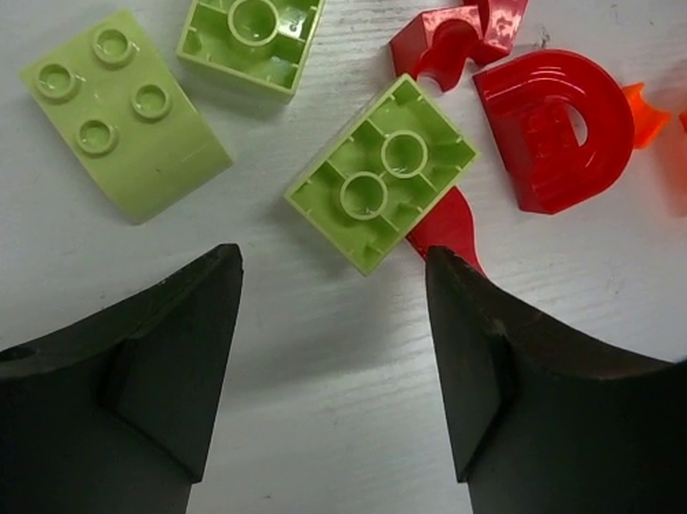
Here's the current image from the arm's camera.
Direction to move the gripper sideways, toward the orange scrap: right.
Horizontal centring requires the red arch to move toward the left.
With respect to the fingertips, the upturned lime brick seen at (381, 173) shows up on the right side of the frame.
If the curved lime brick seen at (126, 115) were picked up and set down at the red arch, it would have traveled across the image to the right.
